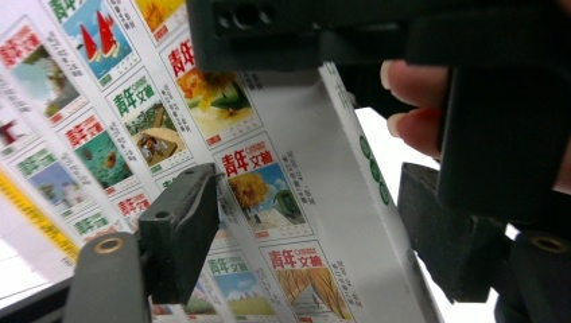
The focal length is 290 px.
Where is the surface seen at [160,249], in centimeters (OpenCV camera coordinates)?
(-3.5, 2.5, 8.1)

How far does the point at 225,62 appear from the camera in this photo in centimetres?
6.3

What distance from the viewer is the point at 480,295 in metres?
0.10

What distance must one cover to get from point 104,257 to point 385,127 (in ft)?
1.79

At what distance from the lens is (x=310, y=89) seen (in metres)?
0.09

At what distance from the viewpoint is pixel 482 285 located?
9.3 centimetres

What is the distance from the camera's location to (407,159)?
48.7cm

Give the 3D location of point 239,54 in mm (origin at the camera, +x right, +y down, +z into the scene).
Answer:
(-9, -22, 60)

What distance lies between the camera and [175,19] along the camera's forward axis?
11.1cm

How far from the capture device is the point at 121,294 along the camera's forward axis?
6.2cm

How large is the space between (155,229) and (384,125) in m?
0.54

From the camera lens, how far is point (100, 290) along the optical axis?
0.206 ft

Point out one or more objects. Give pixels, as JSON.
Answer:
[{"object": "cover", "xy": [202, 135]}]
